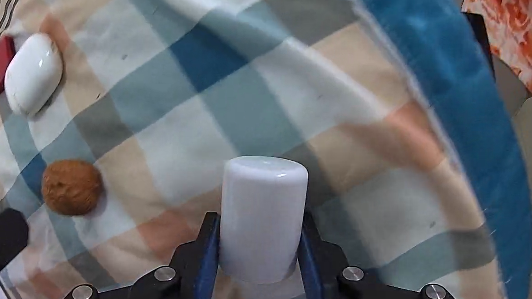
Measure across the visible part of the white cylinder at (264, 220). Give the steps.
Physical size ≈ 3.0 cm
Edge pixels: (221, 215), (301, 225)
Size in pixels = sqrt((301 - 221)^2 + (225 - 215)^2) = 81 px
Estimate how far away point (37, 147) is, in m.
0.150
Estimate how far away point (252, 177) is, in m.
0.092
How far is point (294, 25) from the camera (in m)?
0.115
